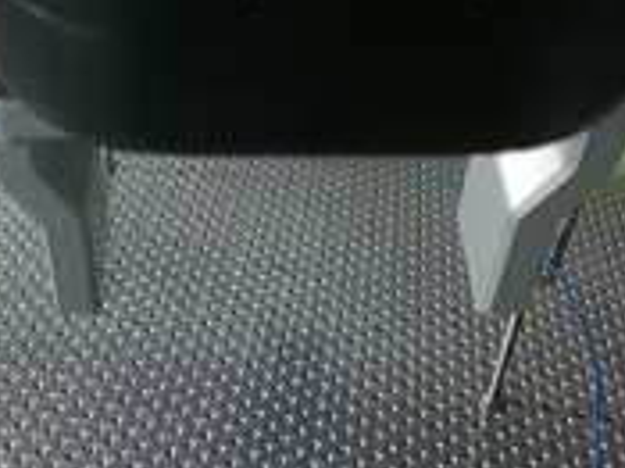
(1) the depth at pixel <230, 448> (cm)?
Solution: Maybe 69.8 cm.
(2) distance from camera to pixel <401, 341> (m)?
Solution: Roughly 0.822 m from the viewpoint.
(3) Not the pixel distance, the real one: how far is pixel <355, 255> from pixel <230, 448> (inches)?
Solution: That's roughly 10.3 in.
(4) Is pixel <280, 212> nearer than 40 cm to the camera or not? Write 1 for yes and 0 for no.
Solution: 0
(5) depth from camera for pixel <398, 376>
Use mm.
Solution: Somewhere near 785 mm.
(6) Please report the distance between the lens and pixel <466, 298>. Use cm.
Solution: Its depth is about 88.3 cm.
